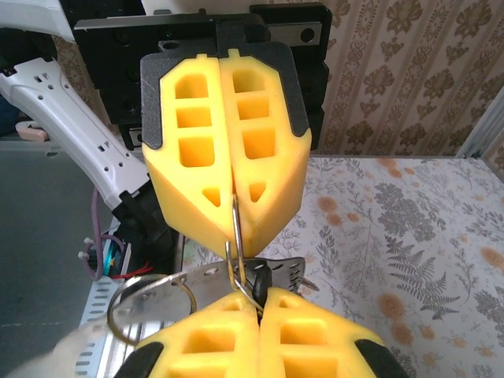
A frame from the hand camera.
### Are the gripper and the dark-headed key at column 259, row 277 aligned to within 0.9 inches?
Yes.

